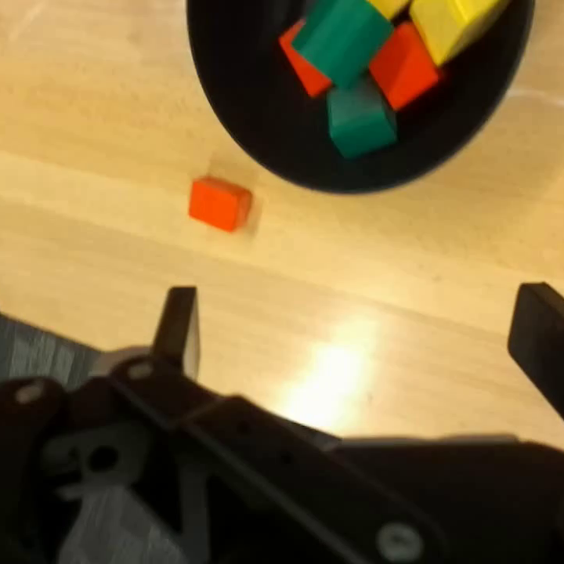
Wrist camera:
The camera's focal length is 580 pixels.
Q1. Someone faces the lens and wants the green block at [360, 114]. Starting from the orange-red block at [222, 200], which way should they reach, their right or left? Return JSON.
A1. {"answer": "left"}

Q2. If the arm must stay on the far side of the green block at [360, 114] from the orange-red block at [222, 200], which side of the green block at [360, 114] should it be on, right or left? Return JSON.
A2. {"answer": "right"}

